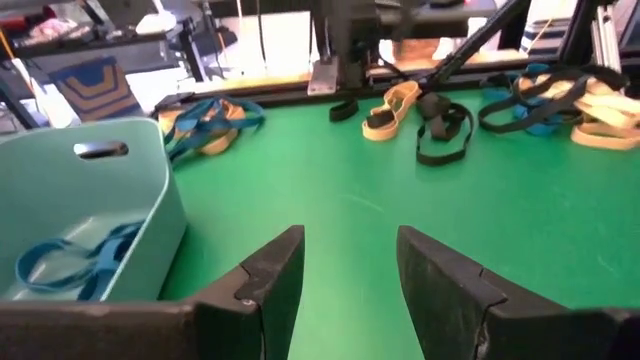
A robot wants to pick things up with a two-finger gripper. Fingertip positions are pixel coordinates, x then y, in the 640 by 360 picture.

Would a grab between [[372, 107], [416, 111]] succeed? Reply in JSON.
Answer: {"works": true}

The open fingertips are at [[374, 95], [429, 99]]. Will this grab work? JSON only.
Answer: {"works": false, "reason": "blocked"}

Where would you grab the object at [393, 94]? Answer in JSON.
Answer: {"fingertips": [[376, 105], [409, 110]]}

